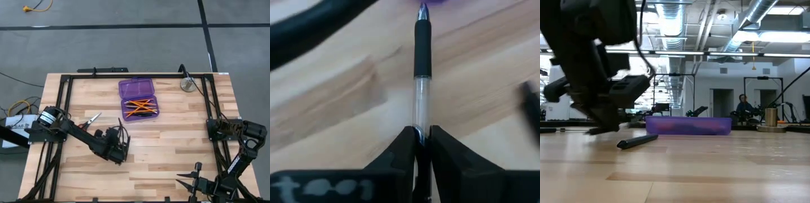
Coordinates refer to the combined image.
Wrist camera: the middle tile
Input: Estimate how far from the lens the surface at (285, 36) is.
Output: 15.0cm
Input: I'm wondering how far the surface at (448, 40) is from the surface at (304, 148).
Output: 12.9cm
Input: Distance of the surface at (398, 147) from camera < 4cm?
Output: nope
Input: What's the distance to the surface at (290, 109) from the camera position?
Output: 13.2cm
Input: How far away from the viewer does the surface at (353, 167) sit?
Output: 11.8cm
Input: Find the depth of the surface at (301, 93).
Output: 13.5cm
